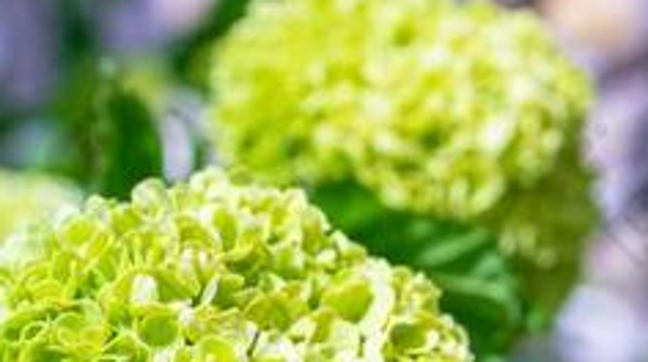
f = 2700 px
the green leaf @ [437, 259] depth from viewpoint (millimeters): 383
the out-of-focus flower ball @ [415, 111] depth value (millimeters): 408
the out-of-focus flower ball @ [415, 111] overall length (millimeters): 61
